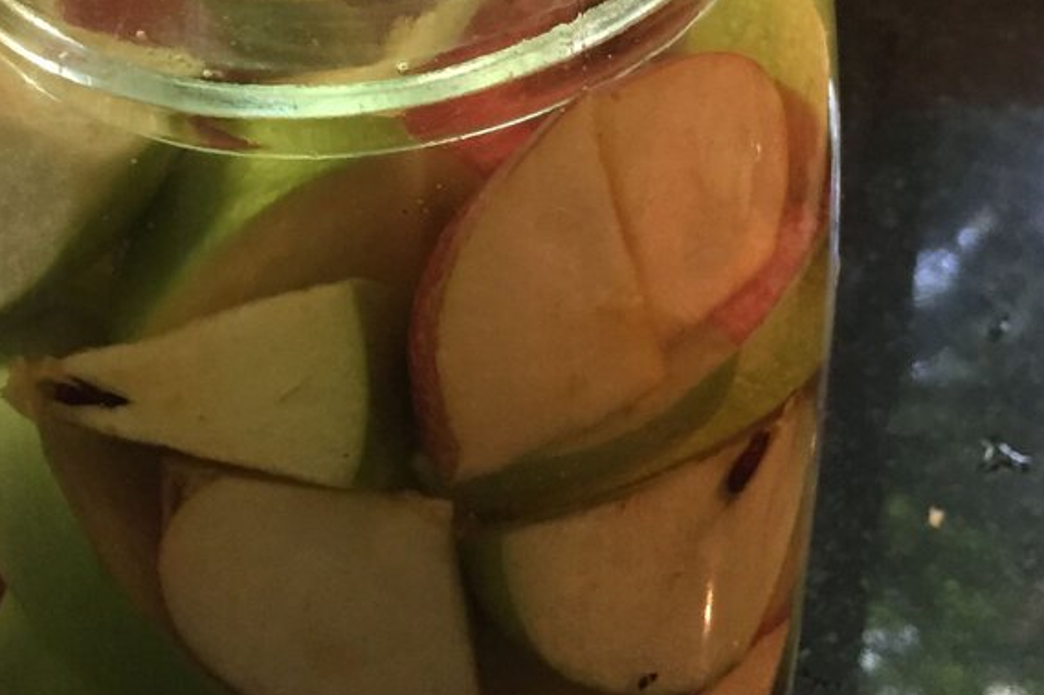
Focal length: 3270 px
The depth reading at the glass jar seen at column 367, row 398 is 14.8 inches.
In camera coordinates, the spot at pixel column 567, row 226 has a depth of 14.9 inches.
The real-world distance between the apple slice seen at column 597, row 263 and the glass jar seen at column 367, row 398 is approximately 1.2 inches.
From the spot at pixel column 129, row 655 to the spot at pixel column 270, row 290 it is 2.1 inches.
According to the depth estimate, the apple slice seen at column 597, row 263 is 14.9 inches from the camera.
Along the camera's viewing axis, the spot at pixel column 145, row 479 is 15.2 inches out.
